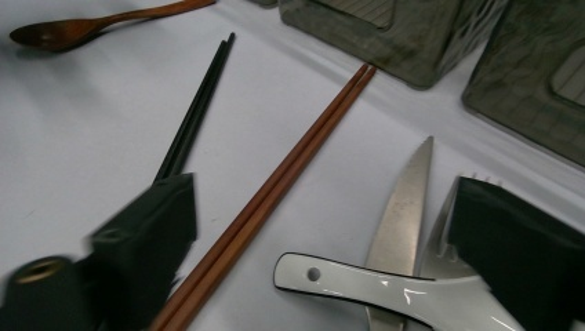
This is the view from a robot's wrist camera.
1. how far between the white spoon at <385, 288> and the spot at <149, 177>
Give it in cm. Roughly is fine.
15
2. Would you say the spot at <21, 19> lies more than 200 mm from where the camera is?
Yes
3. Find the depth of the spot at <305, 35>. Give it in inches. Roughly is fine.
10
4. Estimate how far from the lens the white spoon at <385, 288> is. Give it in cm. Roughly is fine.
12
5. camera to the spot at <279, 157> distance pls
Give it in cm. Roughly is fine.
18
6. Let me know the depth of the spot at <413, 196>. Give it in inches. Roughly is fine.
6
